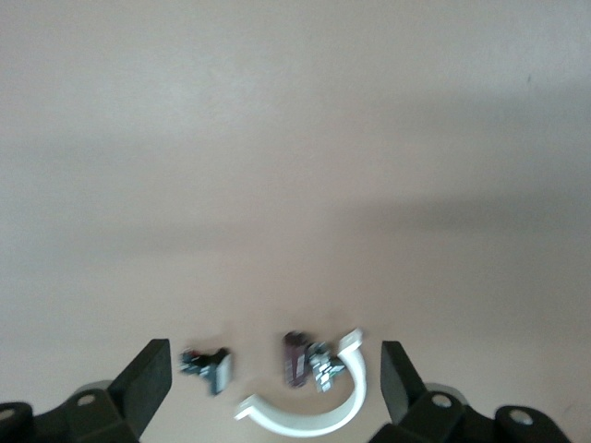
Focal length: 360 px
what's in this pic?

A plain light surface seen from above, with a white curved piece and a few small dark and shiny metallic objects near the bottom, between two black gripper fingers.

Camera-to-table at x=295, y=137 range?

The z-distance from the camera to the table at x=295, y=137 is 358 millimetres.

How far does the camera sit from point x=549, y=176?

Point x=549, y=176 appears at a camera distance of 342 millimetres.

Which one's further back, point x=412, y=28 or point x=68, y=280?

Comparing point x=412, y=28 with point x=68, y=280, the object at greater depth is point x=68, y=280.

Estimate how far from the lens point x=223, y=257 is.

The range from the camera to point x=223, y=257 is 412 millimetres.

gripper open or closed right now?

It's open.

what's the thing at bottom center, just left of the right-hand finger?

It's a white, curved, hook-like piece.

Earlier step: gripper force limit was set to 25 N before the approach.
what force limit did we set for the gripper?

It was set to 25 N.

